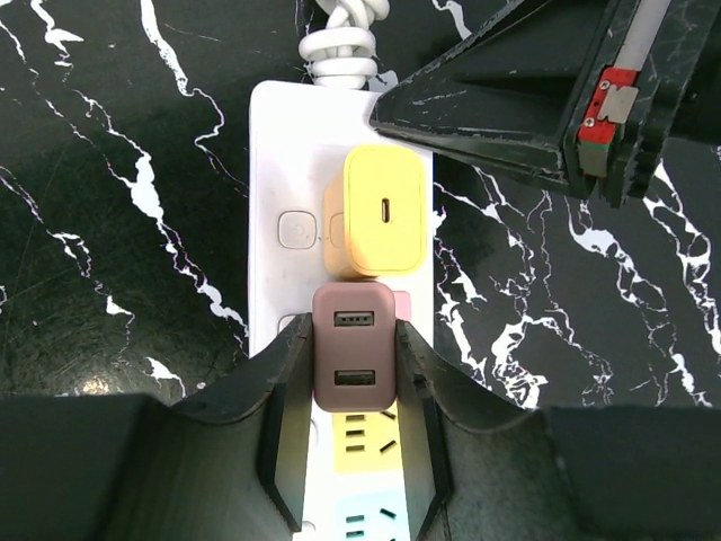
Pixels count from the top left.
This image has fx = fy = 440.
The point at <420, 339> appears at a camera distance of 11.9 cm.
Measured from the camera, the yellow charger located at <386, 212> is 14.3 cm away.
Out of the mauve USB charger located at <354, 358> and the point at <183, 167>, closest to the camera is the mauve USB charger located at <354, 358>.
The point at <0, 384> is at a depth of 18.1 cm.
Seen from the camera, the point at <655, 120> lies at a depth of 10.8 cm.
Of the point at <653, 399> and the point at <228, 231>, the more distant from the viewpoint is the point at <653, 399>.
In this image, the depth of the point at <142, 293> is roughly 19.3 cm.
